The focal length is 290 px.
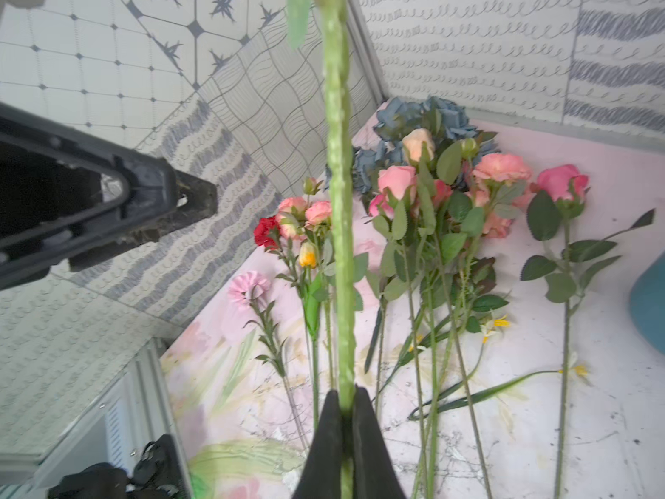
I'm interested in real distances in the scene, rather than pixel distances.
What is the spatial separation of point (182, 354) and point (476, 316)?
20.19 inches

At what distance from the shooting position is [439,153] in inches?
16.10

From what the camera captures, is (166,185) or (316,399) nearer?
(166,185)

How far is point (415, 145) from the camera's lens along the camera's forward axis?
0.40 meters

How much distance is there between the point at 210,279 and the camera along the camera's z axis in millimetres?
640

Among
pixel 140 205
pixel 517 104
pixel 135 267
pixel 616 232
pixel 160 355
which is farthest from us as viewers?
pixel 160 355

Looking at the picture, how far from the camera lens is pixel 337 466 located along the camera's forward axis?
0.216 feet

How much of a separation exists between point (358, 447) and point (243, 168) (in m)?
0.57

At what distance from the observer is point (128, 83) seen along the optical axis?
420 millimetres

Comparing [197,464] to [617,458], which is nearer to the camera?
[617,458]

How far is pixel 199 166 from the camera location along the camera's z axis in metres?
0.53

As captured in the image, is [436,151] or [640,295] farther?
[436,151]

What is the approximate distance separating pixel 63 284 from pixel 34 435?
310mm

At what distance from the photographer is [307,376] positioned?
41.1cm

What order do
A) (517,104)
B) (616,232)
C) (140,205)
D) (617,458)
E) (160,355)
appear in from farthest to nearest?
(160,355)
(517,104)
(616,232)
(617,458)
(140,205)

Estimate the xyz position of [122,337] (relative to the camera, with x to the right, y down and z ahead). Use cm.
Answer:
(-41.2, 16.0, 57.9)

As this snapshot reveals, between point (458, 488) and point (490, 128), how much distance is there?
0.48 metres

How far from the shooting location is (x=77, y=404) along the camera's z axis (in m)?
0.59

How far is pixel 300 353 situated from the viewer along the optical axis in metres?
0.43

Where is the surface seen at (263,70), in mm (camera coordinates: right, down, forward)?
(-127, -308, 524)

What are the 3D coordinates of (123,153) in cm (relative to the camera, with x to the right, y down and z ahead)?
(-6.5, -2.8, 9.0)

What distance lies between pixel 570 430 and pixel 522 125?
0.42 meters

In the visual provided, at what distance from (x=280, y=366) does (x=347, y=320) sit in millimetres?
394
